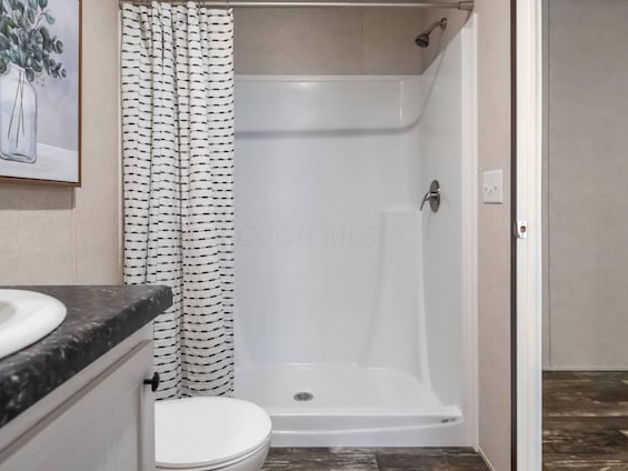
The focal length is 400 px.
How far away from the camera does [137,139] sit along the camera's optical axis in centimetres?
157

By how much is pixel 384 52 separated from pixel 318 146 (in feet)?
2.32

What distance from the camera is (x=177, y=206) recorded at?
162cm

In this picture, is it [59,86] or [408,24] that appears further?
[408,24]

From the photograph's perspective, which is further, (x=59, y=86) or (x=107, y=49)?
(x=107, y=49)

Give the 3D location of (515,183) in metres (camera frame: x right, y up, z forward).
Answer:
(0.66, 0.17, 1.33)

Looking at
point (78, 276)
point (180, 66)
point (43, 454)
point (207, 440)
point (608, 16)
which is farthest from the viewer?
point (608, 16)

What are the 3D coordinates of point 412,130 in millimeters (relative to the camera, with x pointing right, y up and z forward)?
(598, 636, 2452)

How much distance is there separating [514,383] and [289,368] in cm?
137

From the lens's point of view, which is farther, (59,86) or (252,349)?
(252,349)

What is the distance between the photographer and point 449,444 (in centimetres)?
171

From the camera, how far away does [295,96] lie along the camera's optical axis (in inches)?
96.7

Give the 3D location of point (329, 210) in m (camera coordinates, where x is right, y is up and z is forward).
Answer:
(0.10, 0.16, 2.50)

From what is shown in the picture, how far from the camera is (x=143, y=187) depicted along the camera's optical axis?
158 centimetres

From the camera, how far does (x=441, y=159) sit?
2021 mm

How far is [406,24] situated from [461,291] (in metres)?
1.71

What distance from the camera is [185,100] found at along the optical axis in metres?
1.61

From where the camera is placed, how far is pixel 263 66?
2.48m

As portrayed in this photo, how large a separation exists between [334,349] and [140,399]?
6.28ft

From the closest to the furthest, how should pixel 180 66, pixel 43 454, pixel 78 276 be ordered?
1. pixel 43 454
2. pixel 78 276
3. pixel 180 66

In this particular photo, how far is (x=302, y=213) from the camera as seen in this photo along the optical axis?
250 centimetres

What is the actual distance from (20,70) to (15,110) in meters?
0.10

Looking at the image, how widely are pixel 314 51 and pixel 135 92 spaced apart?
129 centimetres
